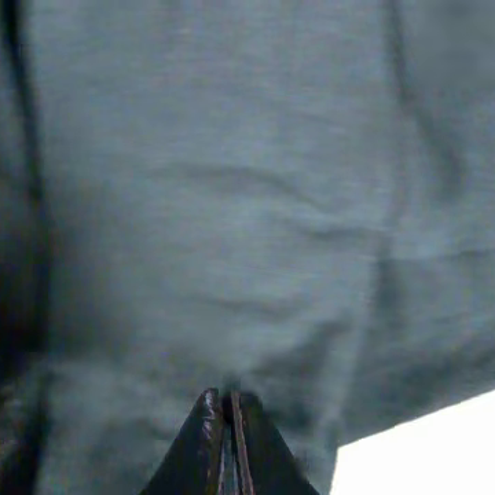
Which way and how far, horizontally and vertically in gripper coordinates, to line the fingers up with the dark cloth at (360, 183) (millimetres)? Move 33 mm right and 37 mm up.
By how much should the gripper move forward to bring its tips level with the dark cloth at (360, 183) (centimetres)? That'd be 4.5 cm.
